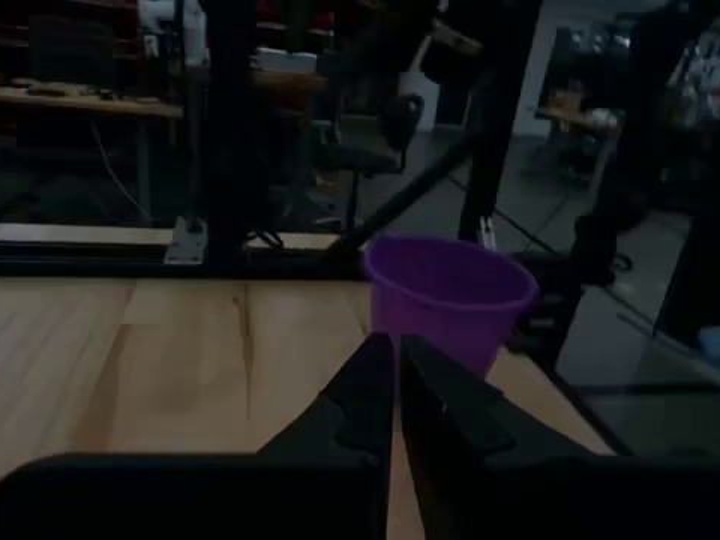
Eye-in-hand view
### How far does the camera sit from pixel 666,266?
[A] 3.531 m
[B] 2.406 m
[A] 3.531 m

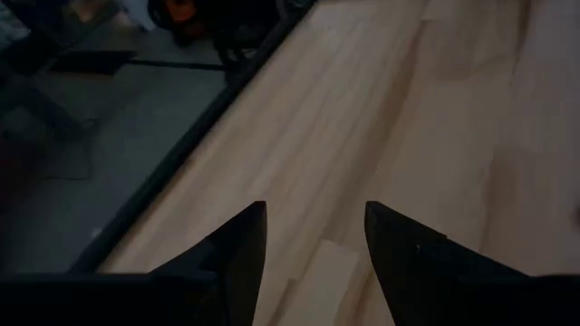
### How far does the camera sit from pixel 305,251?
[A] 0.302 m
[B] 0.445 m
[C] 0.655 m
[A] 0.302 m

